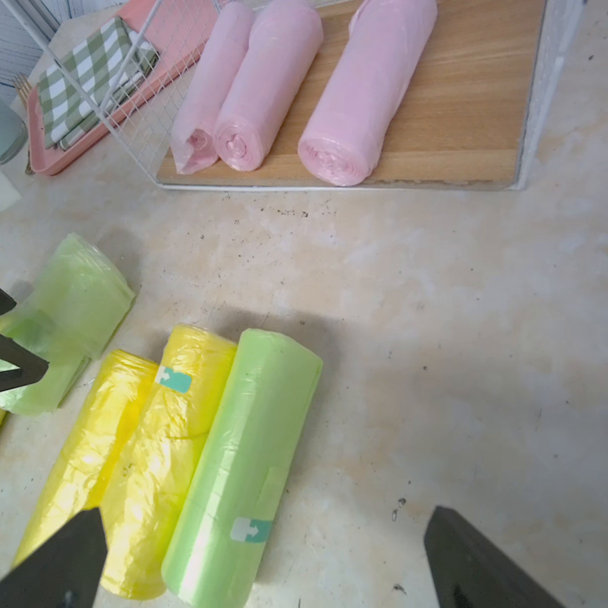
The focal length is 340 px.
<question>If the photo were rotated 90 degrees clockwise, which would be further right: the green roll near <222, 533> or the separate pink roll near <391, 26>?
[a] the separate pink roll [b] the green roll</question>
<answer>a</answer>
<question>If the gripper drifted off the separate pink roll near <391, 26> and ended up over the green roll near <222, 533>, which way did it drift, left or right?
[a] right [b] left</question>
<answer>b</answer>
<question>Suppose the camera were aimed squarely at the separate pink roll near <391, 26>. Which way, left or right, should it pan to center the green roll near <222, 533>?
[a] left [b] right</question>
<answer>a</answer>
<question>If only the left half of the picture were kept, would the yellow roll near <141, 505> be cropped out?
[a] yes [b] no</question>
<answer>b</answer>
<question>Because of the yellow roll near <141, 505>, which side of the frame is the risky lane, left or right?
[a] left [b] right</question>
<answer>a</answer>
